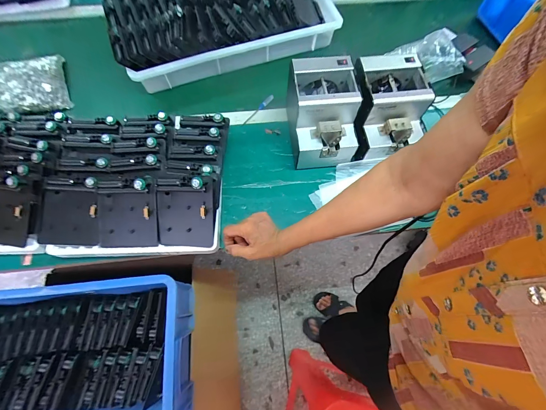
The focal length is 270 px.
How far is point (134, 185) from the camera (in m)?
0.503
